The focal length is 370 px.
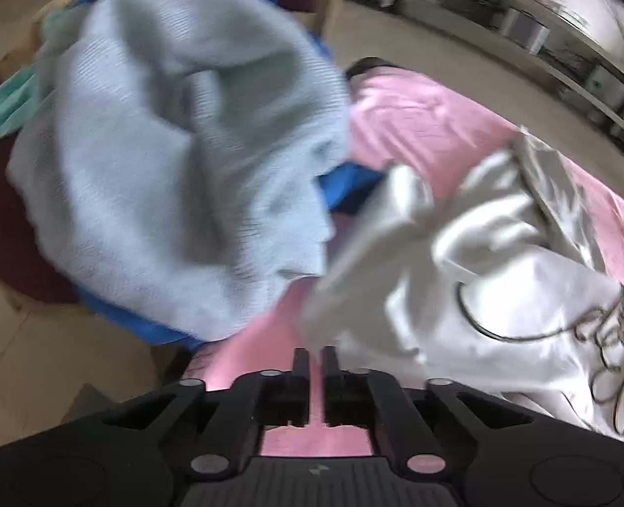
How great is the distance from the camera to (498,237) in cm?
36.2

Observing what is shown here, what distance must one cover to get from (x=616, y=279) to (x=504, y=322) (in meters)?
0.264

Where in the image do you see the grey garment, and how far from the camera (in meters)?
[492, 296], 0.309 meters

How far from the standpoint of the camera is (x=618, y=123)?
5.205 feet

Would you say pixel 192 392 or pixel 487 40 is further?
pixel 487 40

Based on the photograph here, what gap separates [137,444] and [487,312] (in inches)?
12.02

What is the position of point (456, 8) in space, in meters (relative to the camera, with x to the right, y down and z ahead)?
(0.847, -1.472, 1.718)

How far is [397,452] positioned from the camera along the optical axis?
6.1 cm

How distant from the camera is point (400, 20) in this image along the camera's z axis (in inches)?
72.57

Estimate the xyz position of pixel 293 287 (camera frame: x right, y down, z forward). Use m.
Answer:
(-0.014, 0.025, 0.267)

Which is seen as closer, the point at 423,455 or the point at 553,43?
the point at 423,455

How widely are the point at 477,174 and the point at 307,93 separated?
314 millimetres

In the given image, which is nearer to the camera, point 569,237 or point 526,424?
point 526,424

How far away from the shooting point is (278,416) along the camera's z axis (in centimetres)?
9.5

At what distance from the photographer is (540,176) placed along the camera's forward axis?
45.8 centimetres

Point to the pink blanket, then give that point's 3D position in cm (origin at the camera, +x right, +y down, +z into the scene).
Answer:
[422, 137], at (14.1, -15.1, 44.3)

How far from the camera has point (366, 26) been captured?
1.650m

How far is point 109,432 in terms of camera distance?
62 millimetres

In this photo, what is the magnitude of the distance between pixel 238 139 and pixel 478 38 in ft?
7.544
